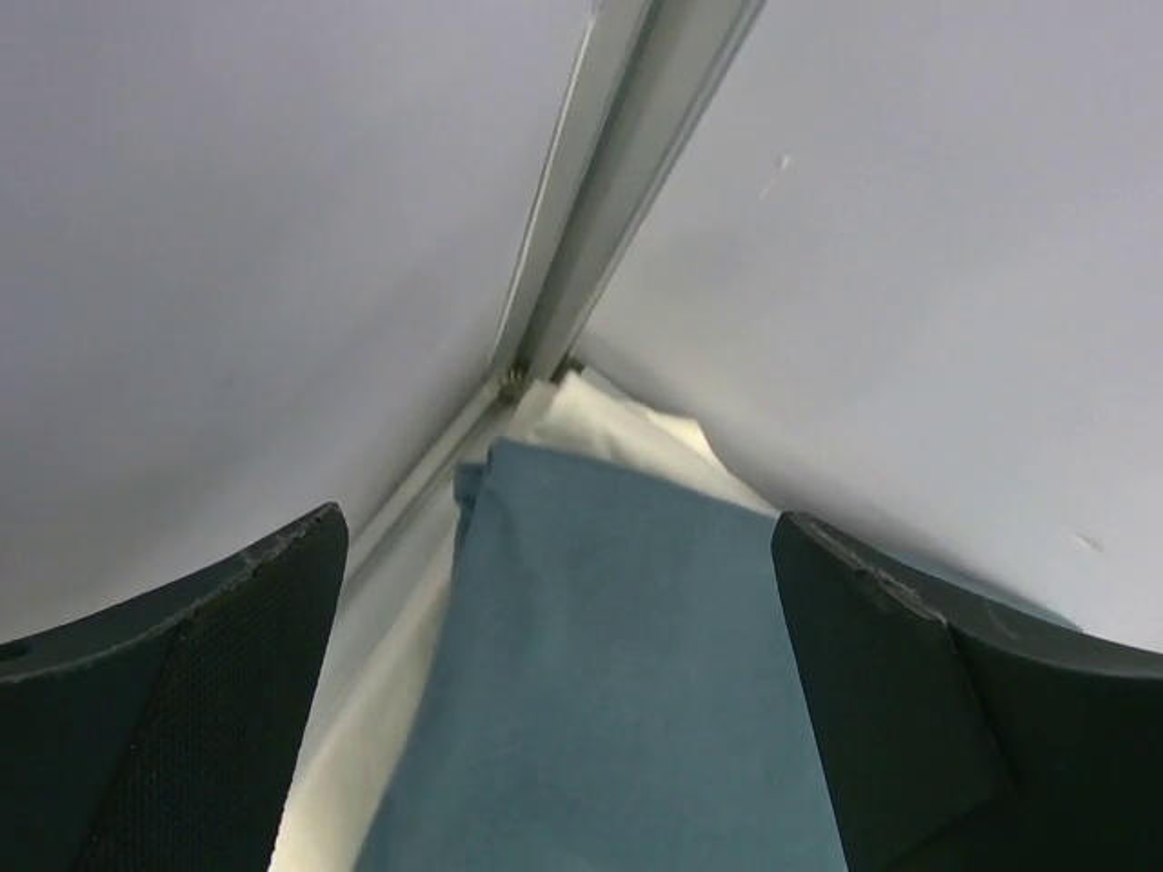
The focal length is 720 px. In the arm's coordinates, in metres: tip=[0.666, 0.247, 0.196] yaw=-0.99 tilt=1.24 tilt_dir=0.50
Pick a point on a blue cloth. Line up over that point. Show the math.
Blue cloth: pixel (611, 722)
Spot straight below the gripper: (495, 602)
Gap right in the image ≈ 0.042 m
Gap up in the image ≈ -0.041 m
Image right, in the arm's axes = (cos(yaw), sin(yaw)) = (cos(-0.99), sin(-0.99)) = (0.549, -0.836)
Image up, in the arm's axes = (-sin(yaw), cos(yaw)) = (0.836, 0.549)
Move = gap right × image right + gap up × image up = 0.042 × (0.549, -0.836) + (-0.041) × (0.836, 0.549) = (-0.011, -0.058) m
Target = tip + move = (0.666, 0.247) + (-0.011, -0.058) = (0.655, 0.189) m
Length of the move = √((-0.011)² + (-0.058)²) = 0.059 m
Lined up before moving (within 0.02 m)? 0.059 ≥ 0.02, so no
